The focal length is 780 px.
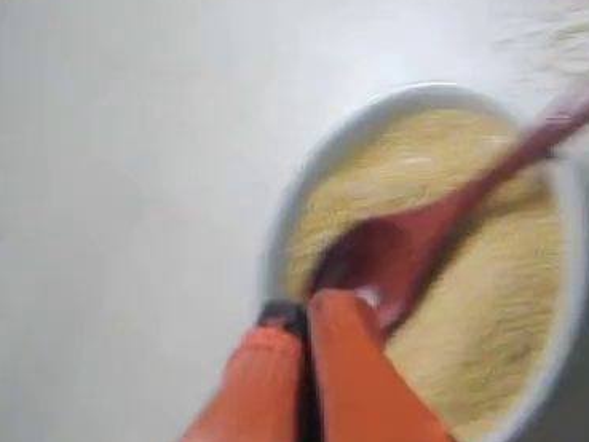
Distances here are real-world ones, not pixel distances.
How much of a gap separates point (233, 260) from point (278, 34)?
4.73 inches

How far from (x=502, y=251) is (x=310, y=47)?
0.185 metres

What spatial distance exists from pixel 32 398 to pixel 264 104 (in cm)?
25.3

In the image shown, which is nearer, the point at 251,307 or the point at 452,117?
the point at 452,117

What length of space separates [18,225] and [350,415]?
52.8 centimetres

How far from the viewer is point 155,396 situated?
0.424 metres

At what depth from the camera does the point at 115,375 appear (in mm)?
453

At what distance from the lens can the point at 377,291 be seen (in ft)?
0.892

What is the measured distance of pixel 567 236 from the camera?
218 mm

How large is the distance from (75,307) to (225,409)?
1.403 feet

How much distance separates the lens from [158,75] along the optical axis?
0.479m

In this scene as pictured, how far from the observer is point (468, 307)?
0.243 metres

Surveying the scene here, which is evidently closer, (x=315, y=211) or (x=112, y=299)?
(x=315, y=211)

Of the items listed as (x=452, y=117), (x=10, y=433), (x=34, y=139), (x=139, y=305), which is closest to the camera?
(x=452, y=117)

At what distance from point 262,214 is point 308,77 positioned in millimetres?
72

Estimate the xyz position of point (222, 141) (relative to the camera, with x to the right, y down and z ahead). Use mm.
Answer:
(-39, -43, 421)

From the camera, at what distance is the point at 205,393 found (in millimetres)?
397

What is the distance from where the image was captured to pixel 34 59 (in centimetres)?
61.1

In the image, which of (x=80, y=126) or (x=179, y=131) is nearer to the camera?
(x=179, y=131)

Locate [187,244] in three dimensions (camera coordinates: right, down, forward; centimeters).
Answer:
(-5.7, 1.3, 42.5)

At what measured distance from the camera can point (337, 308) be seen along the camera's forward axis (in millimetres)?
114

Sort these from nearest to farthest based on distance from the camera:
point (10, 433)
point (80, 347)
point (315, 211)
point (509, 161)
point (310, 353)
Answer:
point (310, 353), point (509, 161), point (315, 211), point (80, 347), point (10, 433)

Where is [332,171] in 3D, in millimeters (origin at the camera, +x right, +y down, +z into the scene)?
(14, -18, 291)
